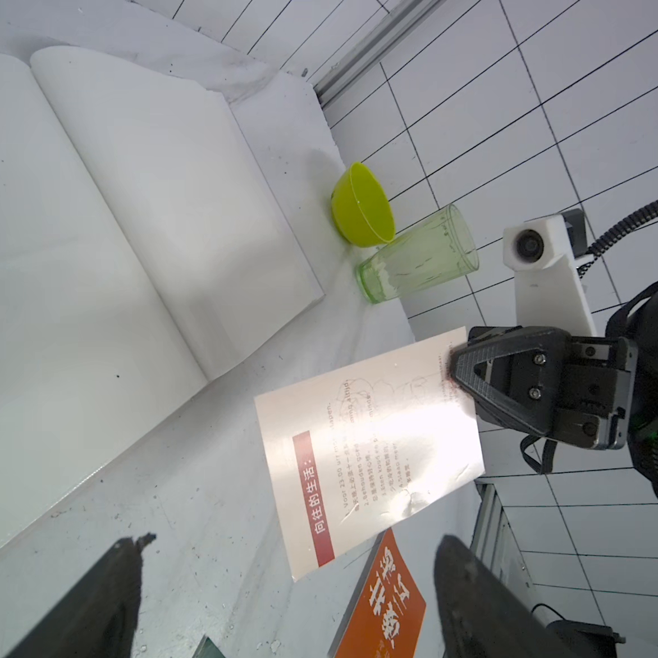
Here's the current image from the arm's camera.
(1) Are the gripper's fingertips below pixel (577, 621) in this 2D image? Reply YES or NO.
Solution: NO.
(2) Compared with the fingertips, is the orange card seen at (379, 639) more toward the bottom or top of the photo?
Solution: Bottom.
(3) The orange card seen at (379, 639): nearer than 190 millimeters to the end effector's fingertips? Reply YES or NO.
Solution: NO.
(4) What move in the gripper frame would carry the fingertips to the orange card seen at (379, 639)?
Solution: Right: 95 millimeters; down: 296 millimeters; forward: 128 millimeters.
